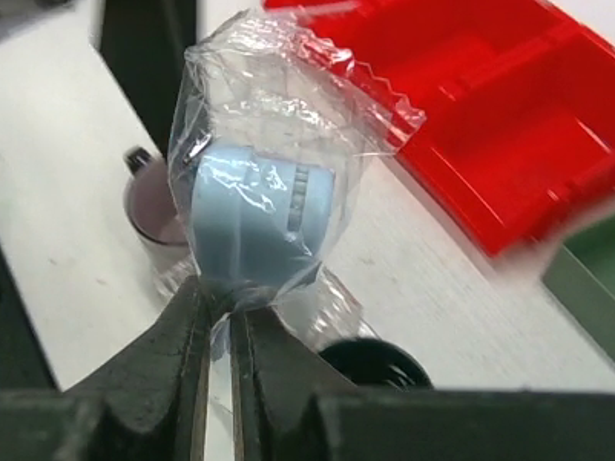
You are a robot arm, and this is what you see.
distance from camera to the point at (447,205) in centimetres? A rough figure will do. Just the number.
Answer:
51
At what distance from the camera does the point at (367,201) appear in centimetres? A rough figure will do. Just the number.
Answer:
54
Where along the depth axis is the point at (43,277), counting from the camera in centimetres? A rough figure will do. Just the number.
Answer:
51
